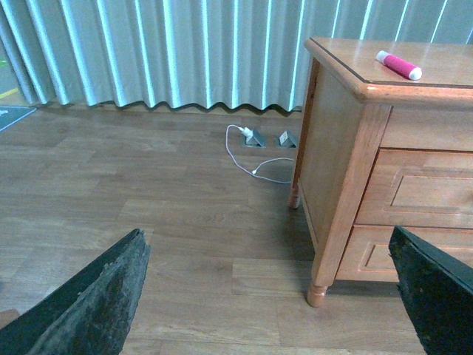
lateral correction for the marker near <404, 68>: right
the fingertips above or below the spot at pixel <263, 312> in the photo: above
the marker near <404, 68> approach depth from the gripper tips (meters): 0.34
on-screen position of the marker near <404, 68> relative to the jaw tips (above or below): above
